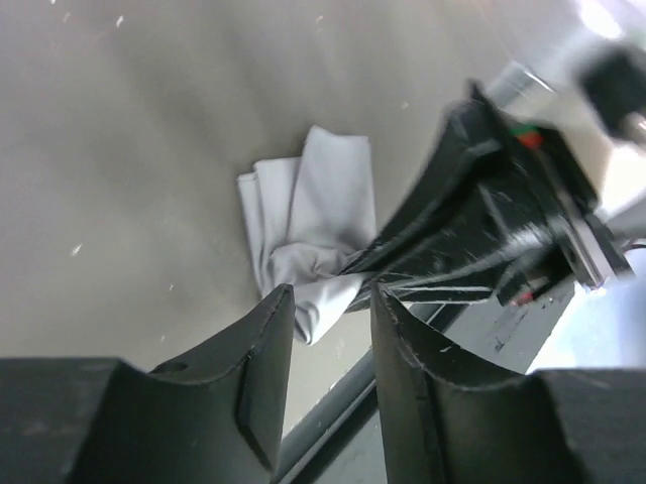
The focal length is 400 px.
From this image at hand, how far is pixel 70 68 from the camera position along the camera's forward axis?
0.146 meters

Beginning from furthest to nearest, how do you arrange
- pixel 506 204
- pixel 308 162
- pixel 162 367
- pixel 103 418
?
1. pixel 308 162
2. pixel 506 204
3. pixel 162 367
4. pixel 103 418

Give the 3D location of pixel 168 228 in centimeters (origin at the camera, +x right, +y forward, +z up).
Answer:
(-7.0, 17.3, 0.6)

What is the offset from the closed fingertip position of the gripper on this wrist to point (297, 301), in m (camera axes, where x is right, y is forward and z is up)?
(-0.015, 0.034, -0.008)

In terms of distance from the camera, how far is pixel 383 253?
0.609 feet

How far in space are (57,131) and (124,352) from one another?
91mm

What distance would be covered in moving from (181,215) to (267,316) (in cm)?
9.0

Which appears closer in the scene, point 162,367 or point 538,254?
point 162,367

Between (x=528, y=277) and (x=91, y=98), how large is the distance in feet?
0.611

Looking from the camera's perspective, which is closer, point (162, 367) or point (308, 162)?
point (162, 367)

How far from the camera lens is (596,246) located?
0.114 meters

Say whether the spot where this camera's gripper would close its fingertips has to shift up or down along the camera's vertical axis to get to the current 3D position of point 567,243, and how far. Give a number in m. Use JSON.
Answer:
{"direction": "up", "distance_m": 0.019}

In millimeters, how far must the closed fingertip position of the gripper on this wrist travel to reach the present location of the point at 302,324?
40

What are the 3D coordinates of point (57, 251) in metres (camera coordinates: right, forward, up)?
(-0.103, 0.148, -0.003)

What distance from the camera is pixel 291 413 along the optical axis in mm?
220

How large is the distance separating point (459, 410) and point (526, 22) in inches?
2.86

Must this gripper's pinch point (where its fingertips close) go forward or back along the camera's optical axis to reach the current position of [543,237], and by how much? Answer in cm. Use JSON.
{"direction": "back", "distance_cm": 3.2}

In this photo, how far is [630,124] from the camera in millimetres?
74

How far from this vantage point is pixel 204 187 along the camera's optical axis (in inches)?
7.12

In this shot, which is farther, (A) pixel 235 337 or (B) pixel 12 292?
(B) pixel 12 292

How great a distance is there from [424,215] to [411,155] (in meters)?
0.112

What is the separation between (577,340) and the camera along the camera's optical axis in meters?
0.447

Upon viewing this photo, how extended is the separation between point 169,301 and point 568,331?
426 millimetres

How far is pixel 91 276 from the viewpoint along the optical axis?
0.512 ft

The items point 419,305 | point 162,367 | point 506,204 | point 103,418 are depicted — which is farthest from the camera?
point 419,305

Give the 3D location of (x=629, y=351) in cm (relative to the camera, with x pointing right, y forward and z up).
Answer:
(43.3, 56.1, -15.7)

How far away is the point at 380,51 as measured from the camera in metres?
0.239
